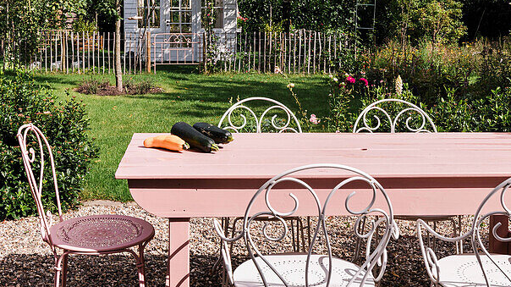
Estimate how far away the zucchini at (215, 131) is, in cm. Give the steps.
Endpoints: (192, 125), (232, 140)
True size ≈ 22.7 cm
Size in pixels = sqrt((232 - 192)^2 + (140 - 125)^2) = 43 px
Focal length ≈ 570 px
Distance from the camera = focal length * true size / size in pixels = 570 * 22.7 / 43 = 300.9 cm
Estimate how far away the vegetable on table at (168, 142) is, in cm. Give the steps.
Endpoints: (143, 140), (189, 146)
True size ≈ 23.1 cm
Size in pixels = sqrt((189 - 143)^2 + (146 - 140)^2) = 46 px
Distance from the camera = focal length * true size / size in pixels = 570 * 23.1 / 46 = 286.2 cm
